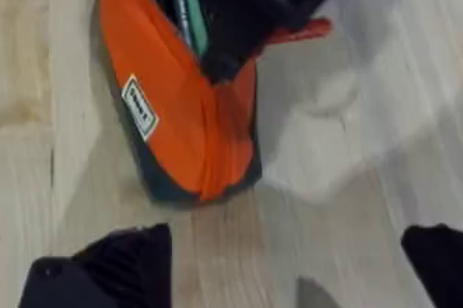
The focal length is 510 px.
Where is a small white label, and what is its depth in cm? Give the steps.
Pixel: (132, 94)
Endpoints: (127, 83), (152, 131)
Apparent size = sqrt((152 - 127)^2 + (131 - 83)^2) = 54 px
Physical size ≈ 3.5 cm
Distance = focal length * physical size / apparent size = 510 * 3.5 / 54 = 33.1 cm
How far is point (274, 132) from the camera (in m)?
0.368
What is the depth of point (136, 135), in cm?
35.5
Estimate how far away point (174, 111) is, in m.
0.284
